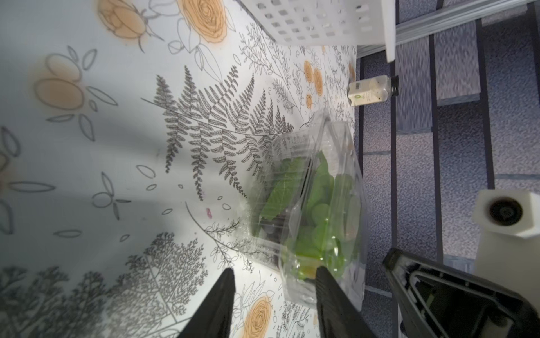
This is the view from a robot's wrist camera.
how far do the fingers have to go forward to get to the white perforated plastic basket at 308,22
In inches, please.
4.8 inches
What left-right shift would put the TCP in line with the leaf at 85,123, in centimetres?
Left: 7.8 centimetres
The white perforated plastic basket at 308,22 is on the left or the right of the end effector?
Right
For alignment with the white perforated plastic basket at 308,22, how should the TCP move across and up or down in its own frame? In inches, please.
Right: 1.1 inches / up: 4.6 inches
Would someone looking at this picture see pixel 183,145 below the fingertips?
No
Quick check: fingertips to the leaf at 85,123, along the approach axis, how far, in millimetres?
16 millimetres
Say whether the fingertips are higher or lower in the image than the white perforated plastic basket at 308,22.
Lower
